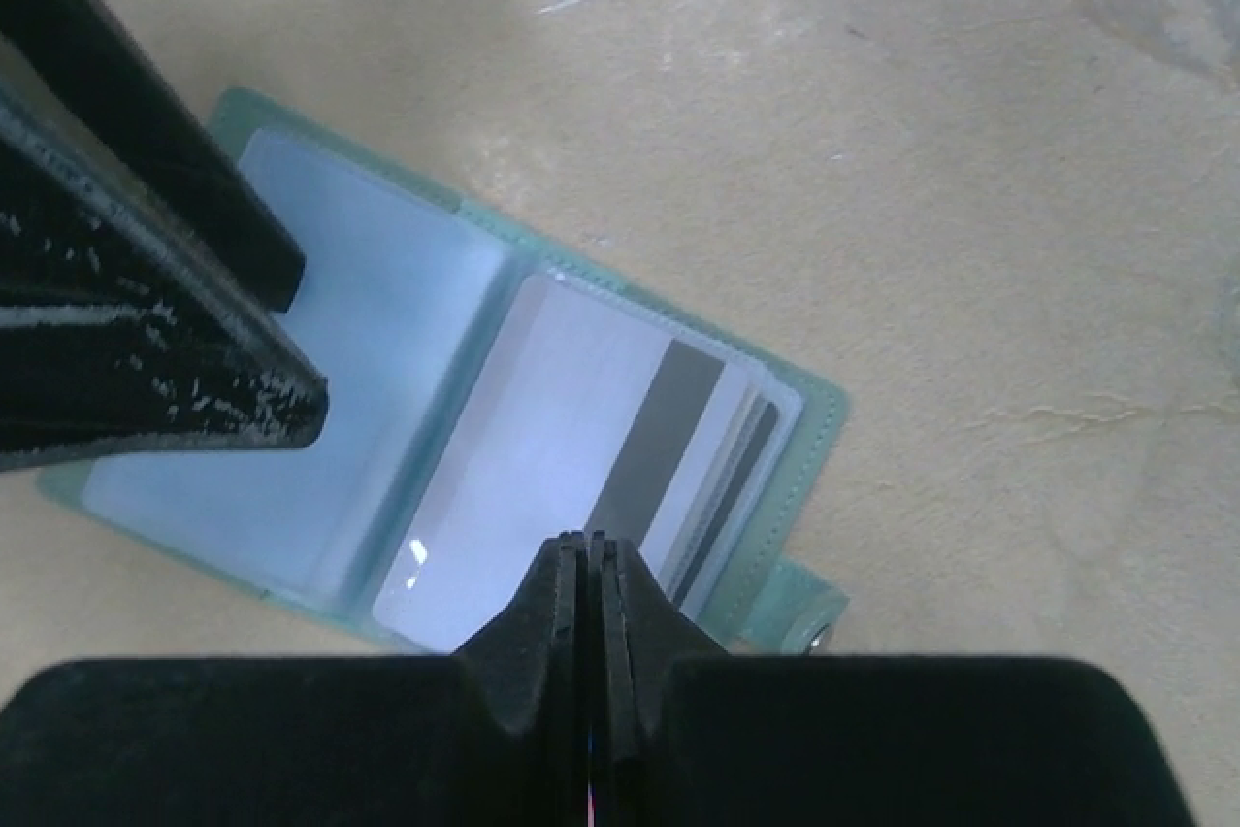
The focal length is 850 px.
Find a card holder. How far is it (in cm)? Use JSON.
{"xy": [373, 527], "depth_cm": 19.2}
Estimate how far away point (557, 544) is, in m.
0.134
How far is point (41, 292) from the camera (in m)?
0.112
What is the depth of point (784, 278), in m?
0.197
